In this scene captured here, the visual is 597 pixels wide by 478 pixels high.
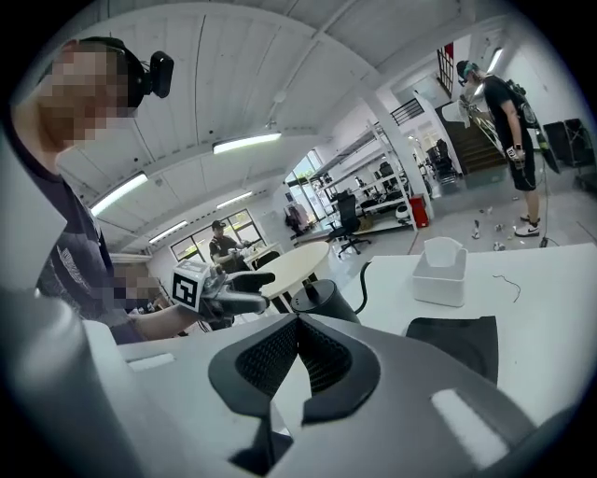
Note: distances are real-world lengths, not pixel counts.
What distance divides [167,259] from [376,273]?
6.061m

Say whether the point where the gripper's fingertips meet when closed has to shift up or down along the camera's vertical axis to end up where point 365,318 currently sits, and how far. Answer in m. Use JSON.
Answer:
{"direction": "down", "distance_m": 0.152}

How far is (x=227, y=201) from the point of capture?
3975mm

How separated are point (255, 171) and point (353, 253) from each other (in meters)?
3.376

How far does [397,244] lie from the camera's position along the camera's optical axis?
78.98 inches

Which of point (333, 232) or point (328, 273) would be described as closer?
point (328, 273)

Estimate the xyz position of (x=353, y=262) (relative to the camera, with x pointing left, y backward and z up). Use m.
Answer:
(-0.926, -2.291, -0.350)

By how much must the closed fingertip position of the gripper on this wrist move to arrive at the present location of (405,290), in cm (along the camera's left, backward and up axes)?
(-31.1, -22.7, -8.5)

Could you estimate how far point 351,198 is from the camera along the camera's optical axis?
98.66 inches

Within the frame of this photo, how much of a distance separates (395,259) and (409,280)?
0.498ft

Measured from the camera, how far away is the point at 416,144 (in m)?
4.704

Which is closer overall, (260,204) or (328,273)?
(328,273)

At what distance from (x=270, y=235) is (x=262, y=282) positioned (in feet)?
15.701

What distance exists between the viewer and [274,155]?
3320mm

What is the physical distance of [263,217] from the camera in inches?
195.30

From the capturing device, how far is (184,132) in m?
1.299

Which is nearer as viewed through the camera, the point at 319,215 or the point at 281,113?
the point at 281,113

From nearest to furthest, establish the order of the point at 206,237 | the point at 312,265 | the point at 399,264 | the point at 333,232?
1. the point at 399,264
2. the point at 312,265
3. the point at 333,232
4. the point at 206,237

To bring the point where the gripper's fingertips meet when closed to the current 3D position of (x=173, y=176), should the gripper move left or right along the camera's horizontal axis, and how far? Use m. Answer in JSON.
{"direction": "left", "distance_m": 2.313}

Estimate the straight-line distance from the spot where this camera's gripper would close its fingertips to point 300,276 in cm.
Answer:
78.0

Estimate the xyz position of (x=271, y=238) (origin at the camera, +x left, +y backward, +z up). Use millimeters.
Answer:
(956, -5022, 130)

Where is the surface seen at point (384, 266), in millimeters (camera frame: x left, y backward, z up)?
(-335, -494, -95)

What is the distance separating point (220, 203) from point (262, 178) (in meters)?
1.502

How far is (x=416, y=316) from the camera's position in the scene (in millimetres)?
244

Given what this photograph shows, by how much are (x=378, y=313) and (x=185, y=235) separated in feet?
18.912

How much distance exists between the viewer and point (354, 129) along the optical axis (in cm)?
498.5

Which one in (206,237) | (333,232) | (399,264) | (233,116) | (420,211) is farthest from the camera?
(206,237)
